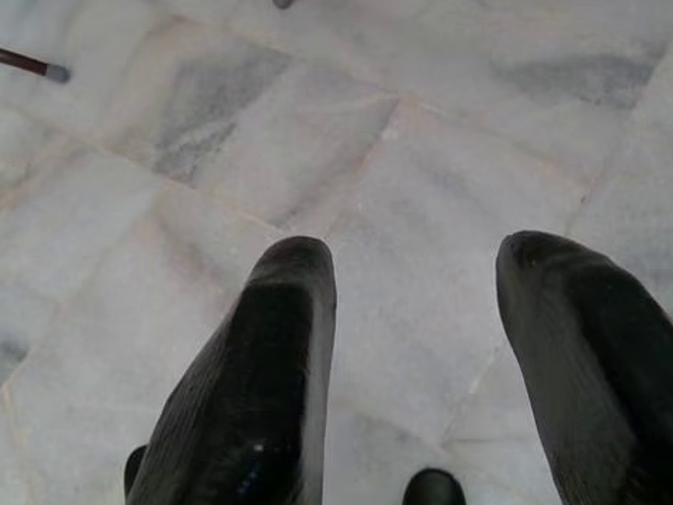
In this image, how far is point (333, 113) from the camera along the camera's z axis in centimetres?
82.9

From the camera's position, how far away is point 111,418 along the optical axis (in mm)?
768

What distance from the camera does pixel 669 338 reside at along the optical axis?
62mm

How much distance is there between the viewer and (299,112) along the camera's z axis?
2.762ft

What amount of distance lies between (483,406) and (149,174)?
574 millimetres

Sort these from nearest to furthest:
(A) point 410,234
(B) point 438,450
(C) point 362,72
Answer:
1. (B) point 438,450
2. (A) point 410,234
3. (C) point 362,72

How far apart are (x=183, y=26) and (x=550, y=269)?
0.974 metres

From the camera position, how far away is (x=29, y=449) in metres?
0.782

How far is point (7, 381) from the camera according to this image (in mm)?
819

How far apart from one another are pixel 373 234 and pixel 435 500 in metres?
0.325

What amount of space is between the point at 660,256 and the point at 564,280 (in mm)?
702

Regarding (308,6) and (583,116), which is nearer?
(583,116)

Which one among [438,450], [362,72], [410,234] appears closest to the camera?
[438,450]

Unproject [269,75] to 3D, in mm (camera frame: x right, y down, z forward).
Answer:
(-101, -270, 873)

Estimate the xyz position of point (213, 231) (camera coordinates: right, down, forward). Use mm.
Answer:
(-172, -30, 814)

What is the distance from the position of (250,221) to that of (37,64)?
45.2 cm

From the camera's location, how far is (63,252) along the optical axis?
2.824 ft

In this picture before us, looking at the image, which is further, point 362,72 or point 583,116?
point 362,72

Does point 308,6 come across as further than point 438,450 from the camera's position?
Yes

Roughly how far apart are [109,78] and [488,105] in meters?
0.602

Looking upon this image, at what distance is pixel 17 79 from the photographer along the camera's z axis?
0.976m

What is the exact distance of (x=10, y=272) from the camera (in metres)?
0.872

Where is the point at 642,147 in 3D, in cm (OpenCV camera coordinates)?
(39.3, -13.4, 72.0)
